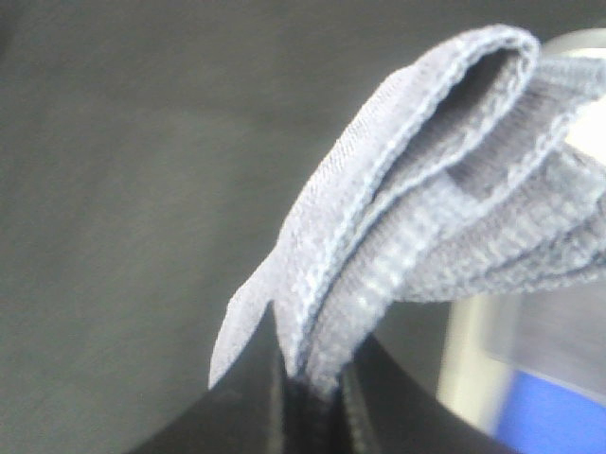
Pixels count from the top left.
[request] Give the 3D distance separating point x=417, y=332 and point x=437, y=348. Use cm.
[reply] 2.2
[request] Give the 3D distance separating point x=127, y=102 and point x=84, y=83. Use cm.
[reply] 6.8
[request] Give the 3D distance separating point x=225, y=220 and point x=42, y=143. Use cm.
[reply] 25.6
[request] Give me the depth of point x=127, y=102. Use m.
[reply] 0.570
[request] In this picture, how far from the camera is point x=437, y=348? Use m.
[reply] 0.429
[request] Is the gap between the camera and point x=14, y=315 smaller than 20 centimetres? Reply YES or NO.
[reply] NO.
